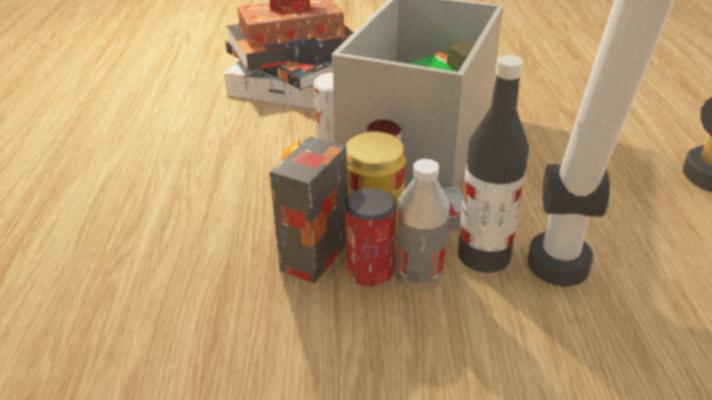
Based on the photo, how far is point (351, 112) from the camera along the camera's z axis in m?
0.999

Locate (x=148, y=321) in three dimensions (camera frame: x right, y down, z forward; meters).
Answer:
(-0.263, 0.154, 0.828)

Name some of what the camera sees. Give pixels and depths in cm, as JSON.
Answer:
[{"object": "bottle", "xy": [422, 229], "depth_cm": 79.9}, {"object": "box", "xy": [310, 207], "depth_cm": 79.9}, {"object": "cube", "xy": [458, 56], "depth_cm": 109.4}]

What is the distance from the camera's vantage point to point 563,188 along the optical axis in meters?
0.789

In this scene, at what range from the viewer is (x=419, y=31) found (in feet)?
3.913

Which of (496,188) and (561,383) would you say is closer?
(561,383)

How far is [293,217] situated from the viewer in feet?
2.700

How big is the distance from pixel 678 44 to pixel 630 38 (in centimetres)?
107.4

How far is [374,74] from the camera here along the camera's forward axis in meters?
0.944

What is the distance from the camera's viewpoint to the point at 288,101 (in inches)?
50.32

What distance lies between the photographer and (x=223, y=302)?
33.60 inches

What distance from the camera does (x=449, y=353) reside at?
2.559 ft

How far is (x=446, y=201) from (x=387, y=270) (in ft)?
0.424

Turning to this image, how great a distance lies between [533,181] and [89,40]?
1124mm

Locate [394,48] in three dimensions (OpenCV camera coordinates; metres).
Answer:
(0.073, -0.289, 1.211)

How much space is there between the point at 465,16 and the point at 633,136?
383 millimetres
